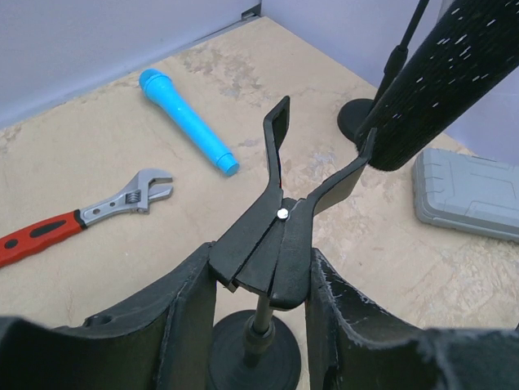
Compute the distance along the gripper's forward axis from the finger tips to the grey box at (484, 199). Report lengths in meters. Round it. About 0.24 meters
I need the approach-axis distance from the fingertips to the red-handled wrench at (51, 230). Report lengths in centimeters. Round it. About 17 centimeters
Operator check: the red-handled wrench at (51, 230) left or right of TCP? Left
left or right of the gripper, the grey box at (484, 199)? Right
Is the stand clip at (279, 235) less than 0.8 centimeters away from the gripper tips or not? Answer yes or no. No
